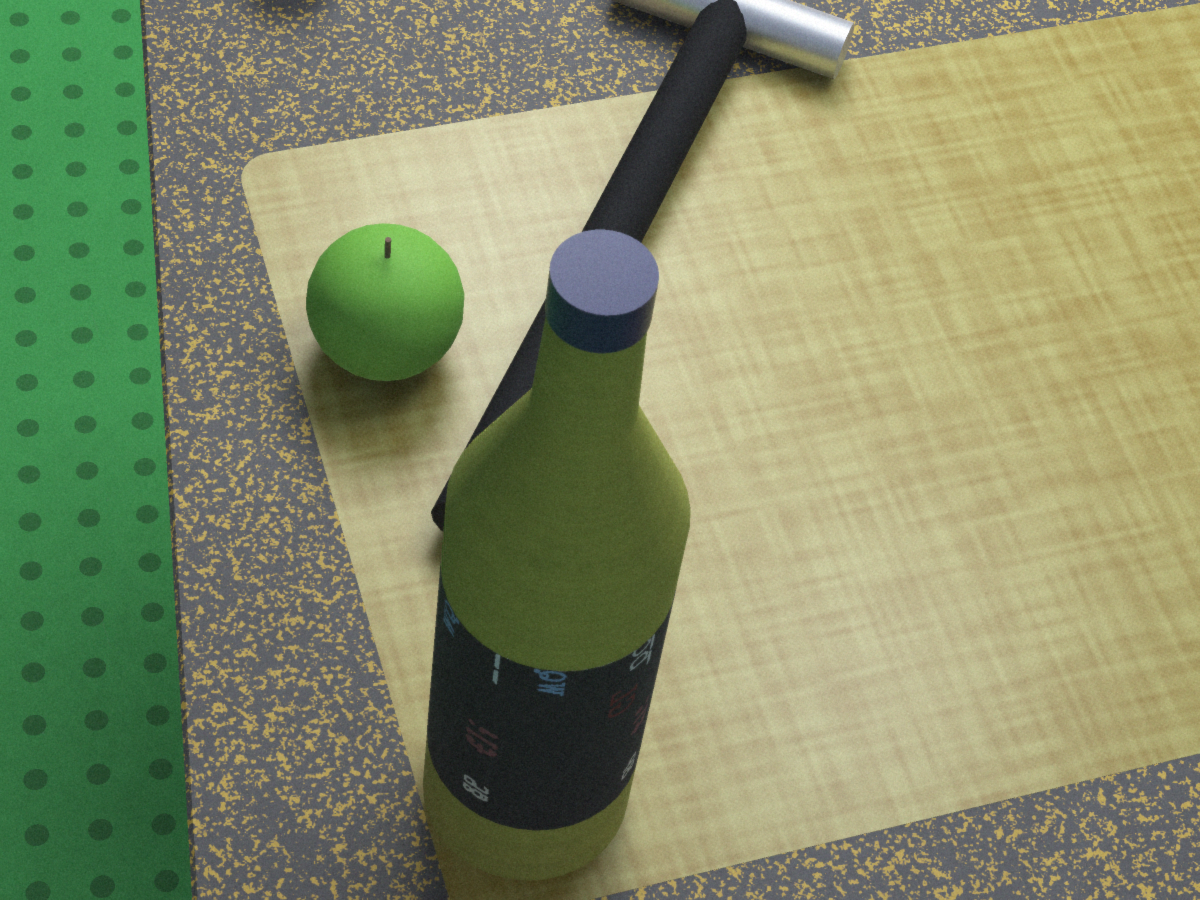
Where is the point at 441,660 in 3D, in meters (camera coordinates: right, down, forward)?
(-0.052, 0.069, 0.840)

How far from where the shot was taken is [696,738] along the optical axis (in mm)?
959

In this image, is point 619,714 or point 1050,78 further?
point 1050,78

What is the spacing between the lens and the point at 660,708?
38.00 inches

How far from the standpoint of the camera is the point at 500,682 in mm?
811

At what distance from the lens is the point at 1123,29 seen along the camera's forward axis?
1199mm

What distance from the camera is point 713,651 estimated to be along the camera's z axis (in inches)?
38.66

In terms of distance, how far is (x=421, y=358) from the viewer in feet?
3.322

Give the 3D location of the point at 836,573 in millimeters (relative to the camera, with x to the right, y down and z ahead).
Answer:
(93, 49, 1008)

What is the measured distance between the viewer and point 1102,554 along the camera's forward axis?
102.5 centimetres

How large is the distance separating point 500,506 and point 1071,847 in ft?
1.009

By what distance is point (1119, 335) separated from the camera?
3.581ft

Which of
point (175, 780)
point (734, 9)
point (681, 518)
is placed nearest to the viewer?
point (681, 518)

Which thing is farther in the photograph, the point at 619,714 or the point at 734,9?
the point at 734,9

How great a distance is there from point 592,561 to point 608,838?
0.645 feet

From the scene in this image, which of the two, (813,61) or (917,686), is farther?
(813,61)

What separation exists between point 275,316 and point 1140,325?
368 millimetres

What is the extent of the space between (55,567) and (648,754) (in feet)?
2.706

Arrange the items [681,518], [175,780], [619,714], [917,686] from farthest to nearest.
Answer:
1. [175,780]
2. [917,686]
3. [619,714]
4. [681,518]

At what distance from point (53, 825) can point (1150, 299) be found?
80.4 cm

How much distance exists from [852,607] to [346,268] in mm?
239

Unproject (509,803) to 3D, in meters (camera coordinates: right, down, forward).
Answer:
(-0.031, 0.121, 0.873)

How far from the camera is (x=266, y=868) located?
913mm
